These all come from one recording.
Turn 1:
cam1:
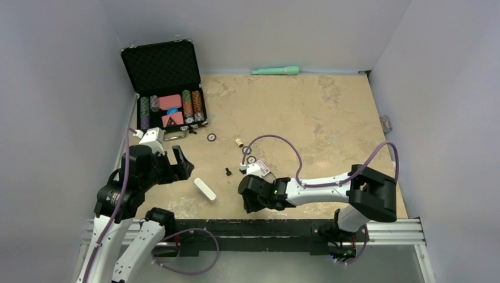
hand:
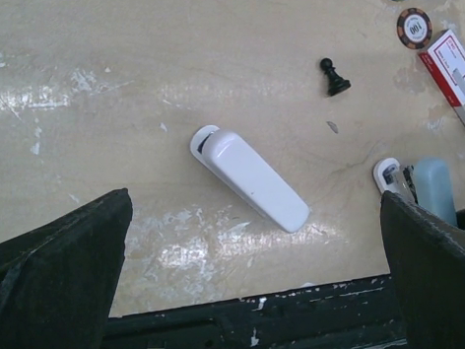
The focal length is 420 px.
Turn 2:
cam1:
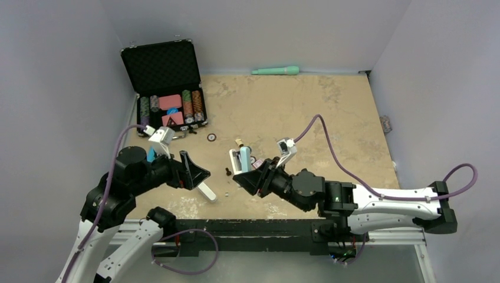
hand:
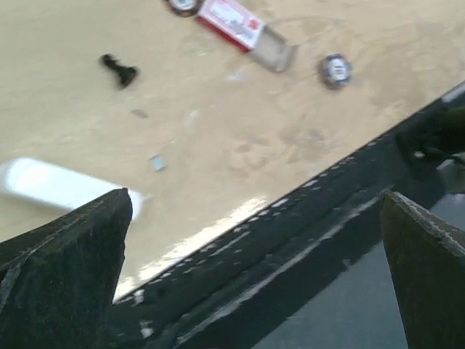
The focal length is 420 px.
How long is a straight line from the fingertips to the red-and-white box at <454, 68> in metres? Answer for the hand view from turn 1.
About 0.327 m.

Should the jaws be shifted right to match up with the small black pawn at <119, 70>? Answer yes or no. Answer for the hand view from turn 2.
No.

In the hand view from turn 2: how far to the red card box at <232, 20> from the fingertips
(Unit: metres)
About 0.331 m.

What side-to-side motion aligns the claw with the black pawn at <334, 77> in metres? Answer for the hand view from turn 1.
0.057 m to the right.

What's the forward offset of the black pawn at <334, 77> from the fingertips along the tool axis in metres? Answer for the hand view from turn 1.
About 0.197 m.

